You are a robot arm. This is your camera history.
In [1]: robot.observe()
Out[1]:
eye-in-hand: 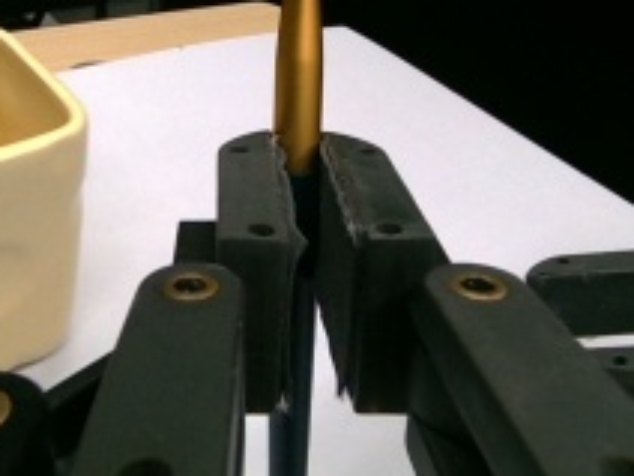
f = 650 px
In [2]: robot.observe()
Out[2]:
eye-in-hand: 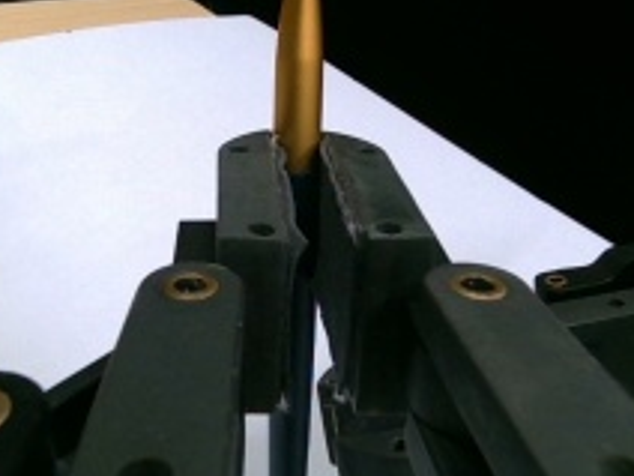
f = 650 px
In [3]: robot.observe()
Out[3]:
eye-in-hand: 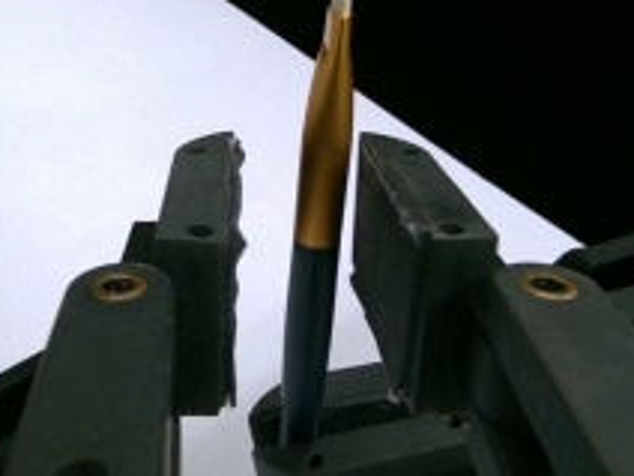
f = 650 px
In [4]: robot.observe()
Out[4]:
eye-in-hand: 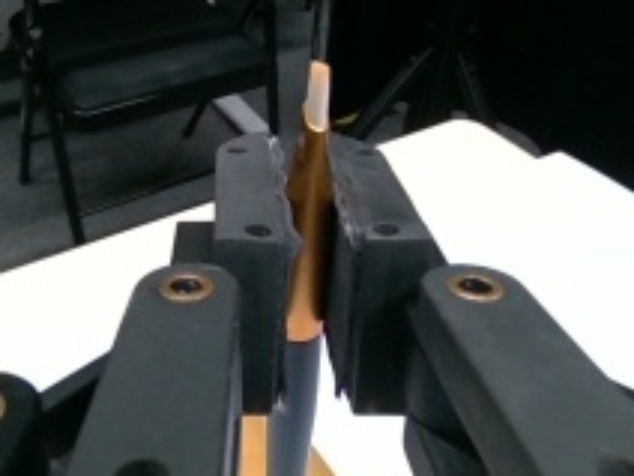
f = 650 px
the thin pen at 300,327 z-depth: 102 mm.
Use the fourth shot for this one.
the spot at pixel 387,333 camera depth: 86 mm.
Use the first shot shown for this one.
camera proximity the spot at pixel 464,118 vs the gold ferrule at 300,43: The gold ferrule at 300,43.
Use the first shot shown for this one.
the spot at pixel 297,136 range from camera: 109 mm.
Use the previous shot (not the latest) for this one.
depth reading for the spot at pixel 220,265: 78 mm.
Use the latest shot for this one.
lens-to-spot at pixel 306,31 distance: 2161 mm.
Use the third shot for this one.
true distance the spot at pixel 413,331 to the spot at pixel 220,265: 26 mm.
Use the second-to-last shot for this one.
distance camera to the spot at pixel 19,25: 391 mm.
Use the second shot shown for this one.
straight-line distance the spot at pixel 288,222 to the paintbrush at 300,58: 35 mm.
